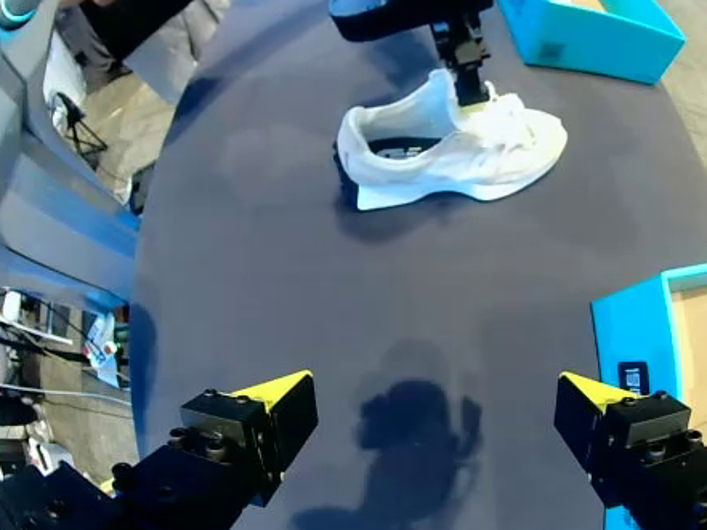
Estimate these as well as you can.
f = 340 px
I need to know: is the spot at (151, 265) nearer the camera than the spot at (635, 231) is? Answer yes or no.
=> No
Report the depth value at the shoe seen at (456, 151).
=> 31.6 cm
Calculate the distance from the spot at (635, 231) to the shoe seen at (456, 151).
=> 28.5 cm
